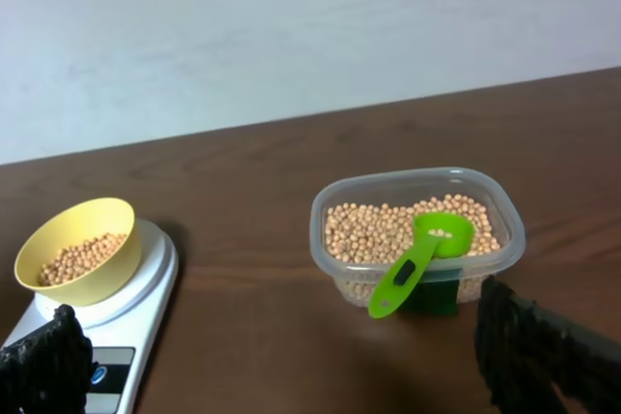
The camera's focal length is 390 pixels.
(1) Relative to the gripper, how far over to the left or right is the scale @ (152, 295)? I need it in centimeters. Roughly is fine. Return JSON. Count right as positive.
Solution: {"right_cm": -11}
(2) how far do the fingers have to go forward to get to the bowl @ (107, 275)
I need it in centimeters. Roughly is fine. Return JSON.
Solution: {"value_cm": 22}
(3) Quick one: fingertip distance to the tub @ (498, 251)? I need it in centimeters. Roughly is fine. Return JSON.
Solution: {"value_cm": 25}
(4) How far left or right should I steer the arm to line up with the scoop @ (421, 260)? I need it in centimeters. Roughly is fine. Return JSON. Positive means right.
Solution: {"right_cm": 11}
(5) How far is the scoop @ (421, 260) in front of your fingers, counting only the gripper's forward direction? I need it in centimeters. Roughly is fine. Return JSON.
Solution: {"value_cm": 16}
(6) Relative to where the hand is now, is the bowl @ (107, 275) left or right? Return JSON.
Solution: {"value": "left"}
